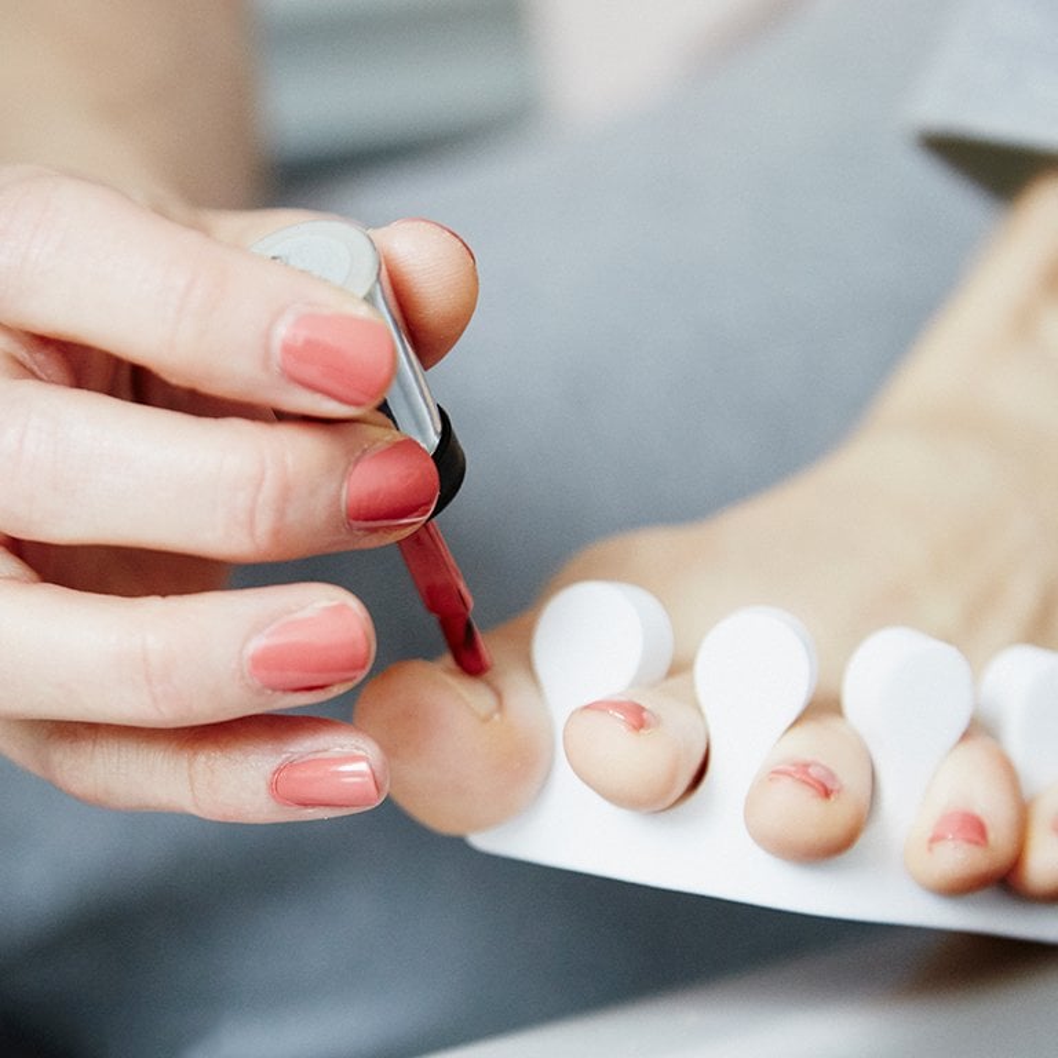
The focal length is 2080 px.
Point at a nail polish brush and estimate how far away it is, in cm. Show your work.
Position in the image: (407, 415)
Endpoints: (328, 221), (485, 671)
Apparent span = √((485 − 328)² + (671 − 221)²) = 477 px
Physical span ≈ 6.4 cm
Depth = focal length × physical span / apparent span = 2080 × 6.4 / 477 = 27.9 cm
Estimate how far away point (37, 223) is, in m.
0.275
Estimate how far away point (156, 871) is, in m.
0.359
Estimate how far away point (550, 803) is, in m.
0.331
